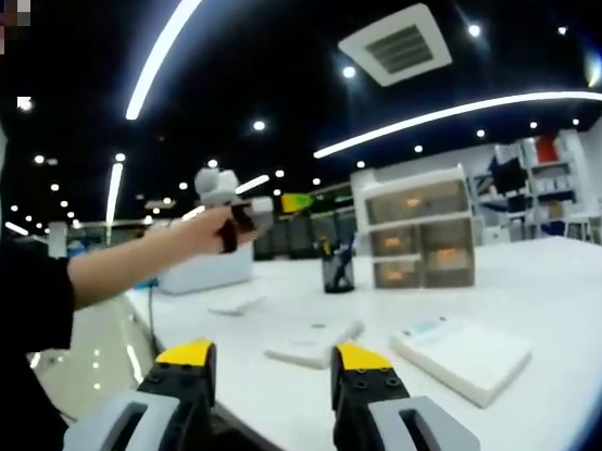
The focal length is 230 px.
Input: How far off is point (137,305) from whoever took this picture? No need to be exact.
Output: ~0.5 meters.
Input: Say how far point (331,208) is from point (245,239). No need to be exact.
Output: ~5.4 meters.
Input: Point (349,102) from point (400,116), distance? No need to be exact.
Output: ~1.0 meters.
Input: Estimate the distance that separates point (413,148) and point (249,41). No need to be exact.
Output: ~4.1 meters.
